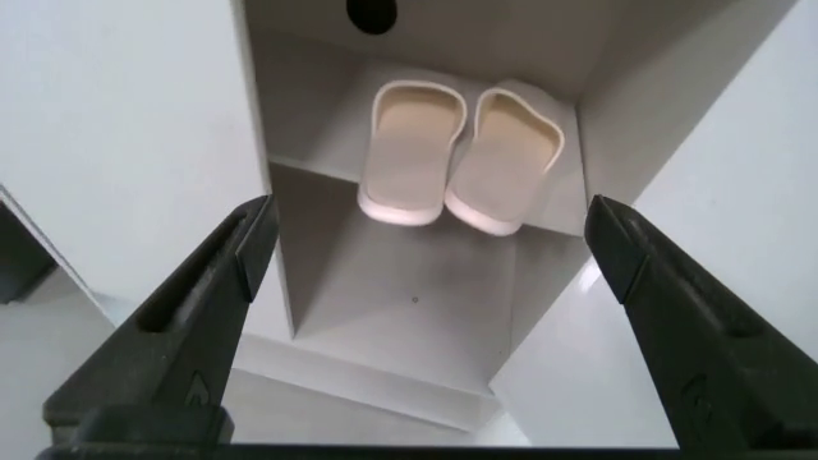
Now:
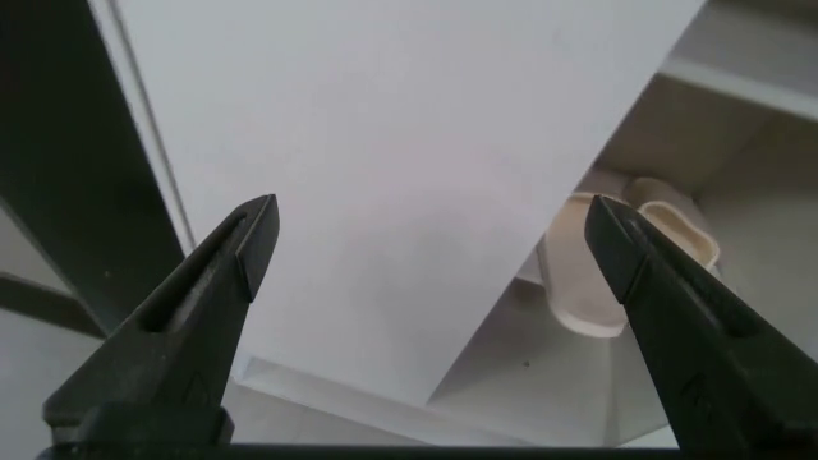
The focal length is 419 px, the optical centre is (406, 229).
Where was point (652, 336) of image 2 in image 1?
on the gripper
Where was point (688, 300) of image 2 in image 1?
on the gripper
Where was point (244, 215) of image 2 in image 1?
on the gripper
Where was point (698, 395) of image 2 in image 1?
on the gripper
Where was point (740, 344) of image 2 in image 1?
on the gripper
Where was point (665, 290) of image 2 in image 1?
on the gripper
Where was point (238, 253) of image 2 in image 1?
on the gripper
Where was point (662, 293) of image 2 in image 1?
on the gripper
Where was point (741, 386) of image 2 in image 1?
on the gripper
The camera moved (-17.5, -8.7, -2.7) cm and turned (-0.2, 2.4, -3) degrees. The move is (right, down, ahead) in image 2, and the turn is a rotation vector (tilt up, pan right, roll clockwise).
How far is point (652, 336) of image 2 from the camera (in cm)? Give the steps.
Match in image 1: it moves with the camera, so can't triangulate
Estimated depth ≈ 9.4 cm
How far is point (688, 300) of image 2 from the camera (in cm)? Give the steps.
Match in image 1: it moves with the camera, so can't triangulate
Estimated depth ≈ 8.2 cm
